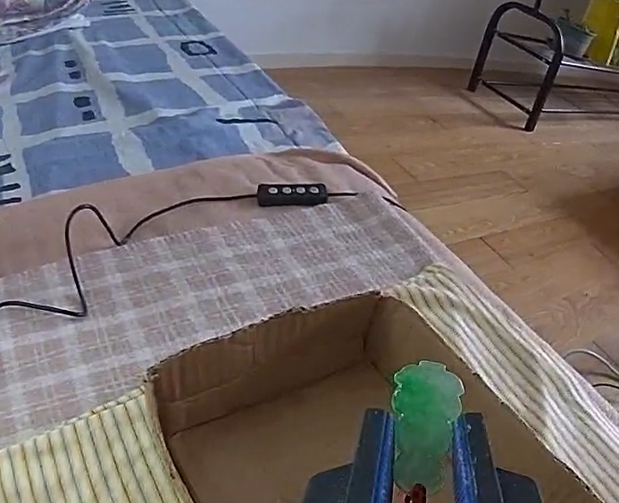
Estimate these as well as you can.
* **distance from camera to pixel x=345, y=129 (feet):** 4.8
* **distance from camera to pixel x=100, y=310 (feet):** 1.3
* **distance from camera to pixel x=282, y=25 (feet):** 5.5
